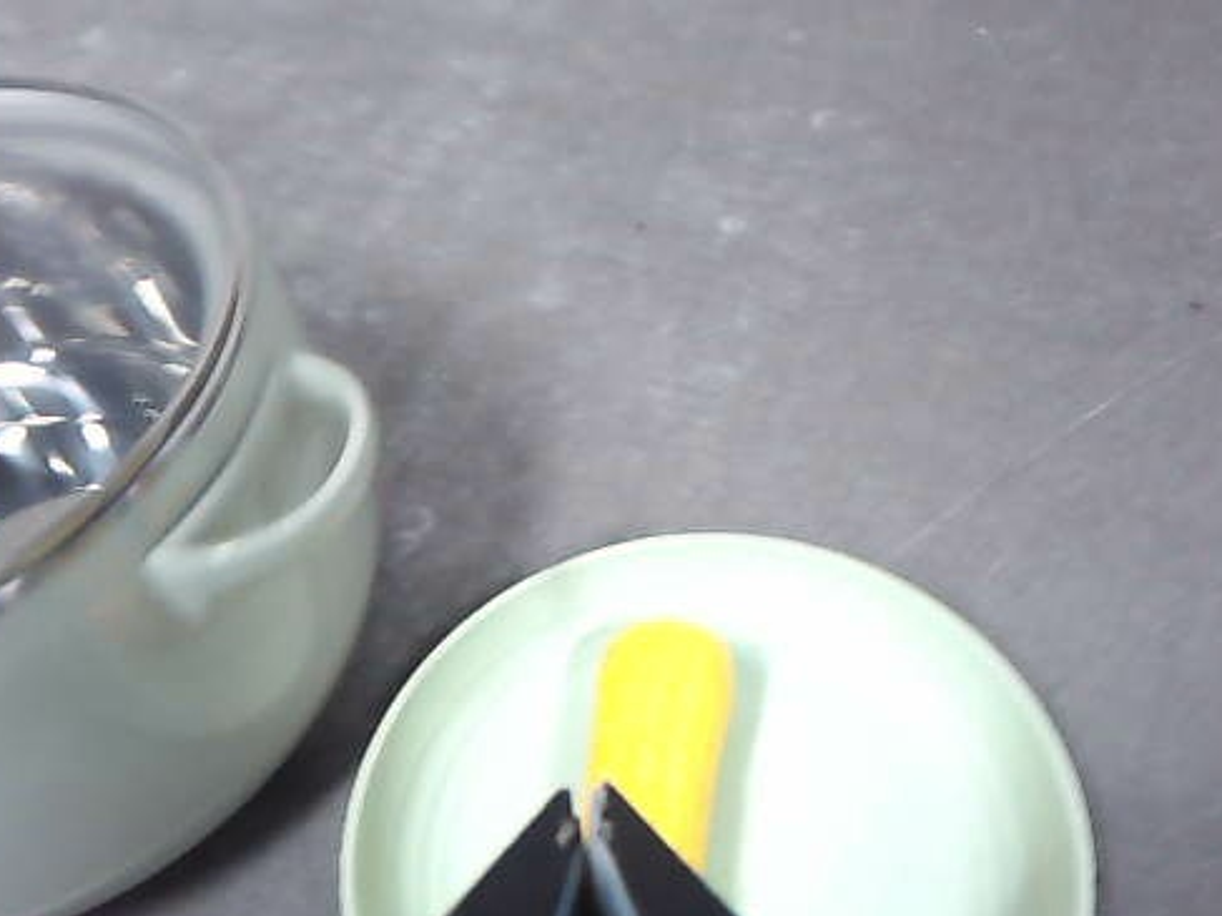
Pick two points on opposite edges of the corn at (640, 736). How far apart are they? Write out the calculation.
Physical size ~ 3.7 cm
Edge pixels: (592, 728), (721, 750)
Apparent size = sqrt((721 - 592)**2 + (750 - 728)**2) = 131 px
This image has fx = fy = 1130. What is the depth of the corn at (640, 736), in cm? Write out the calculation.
Distance from the camera = focal length * physical size / apparent size = 1130 * 3.7 / 131 = 31.9 cm
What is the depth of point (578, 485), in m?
0.419
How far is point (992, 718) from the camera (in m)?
0.325
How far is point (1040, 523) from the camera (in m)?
0.385
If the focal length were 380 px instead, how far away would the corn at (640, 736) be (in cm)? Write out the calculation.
Distance from the camera = focal length * physical size / apparent size = 380 * 3.7 / 131 = 10.7 cm
